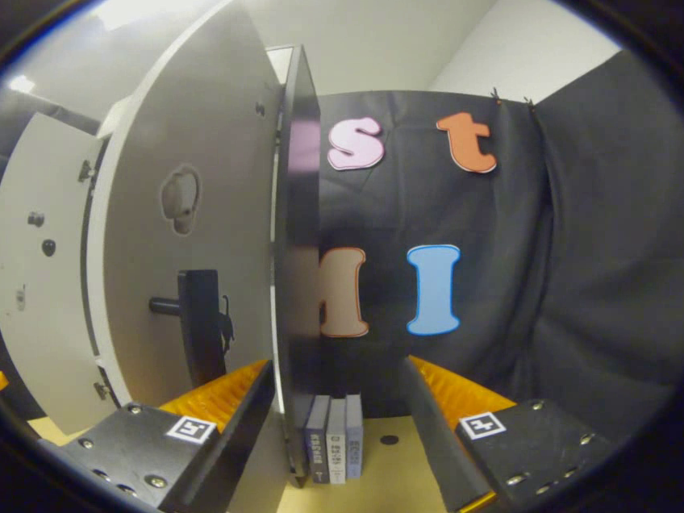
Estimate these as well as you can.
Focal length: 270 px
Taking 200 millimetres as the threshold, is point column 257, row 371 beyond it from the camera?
nope
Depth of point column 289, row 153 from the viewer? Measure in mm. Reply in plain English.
Point column 289, row 153 appears at a camera distance of 329 millimetres.
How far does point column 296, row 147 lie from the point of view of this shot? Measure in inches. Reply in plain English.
The estimated depth of point column 296, row 147 from the camera is 14.3 inches.
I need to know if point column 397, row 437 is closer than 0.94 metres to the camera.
yep
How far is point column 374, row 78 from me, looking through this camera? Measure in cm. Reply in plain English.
The depth of point column 374, row 78 is 168.8 centimetres.
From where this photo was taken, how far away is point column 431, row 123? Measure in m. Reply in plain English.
The range from the camera to point column 431, row 123 is 0.756 metres.
